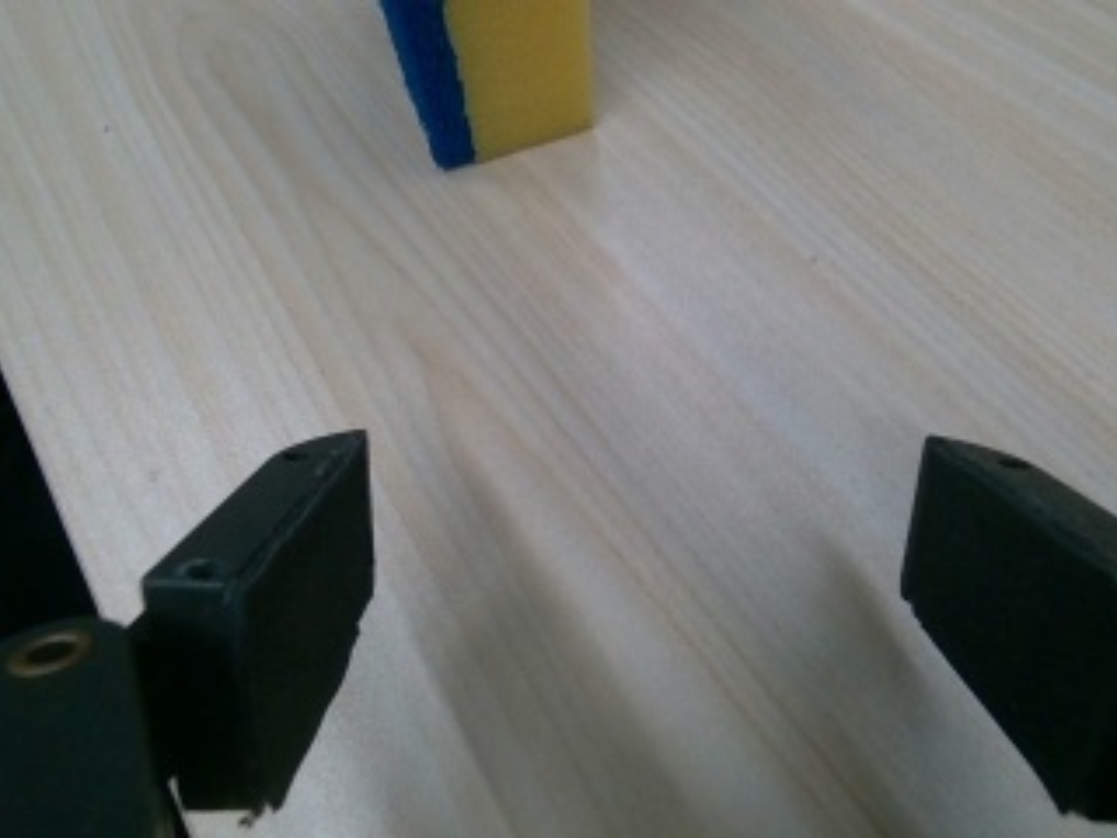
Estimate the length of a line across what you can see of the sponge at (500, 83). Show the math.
Real span ≈ 3.5 cm
Edges: (410, 83), (591, 83)
Span in the image = 591 - 410 = 181 px
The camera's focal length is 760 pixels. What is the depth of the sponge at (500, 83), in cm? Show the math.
Distance from the camera = focal length * real span / span in the image = 760 * 3.5 / 181 = 14.7 cm
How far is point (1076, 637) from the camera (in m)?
0.067
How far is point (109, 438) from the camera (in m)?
0.138
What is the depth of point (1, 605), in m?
0.229
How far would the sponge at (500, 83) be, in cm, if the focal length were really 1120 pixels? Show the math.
Distance from the camera = focal length * real span / span in the image = 1120 * 3.5 / 181 = 21.7 cm
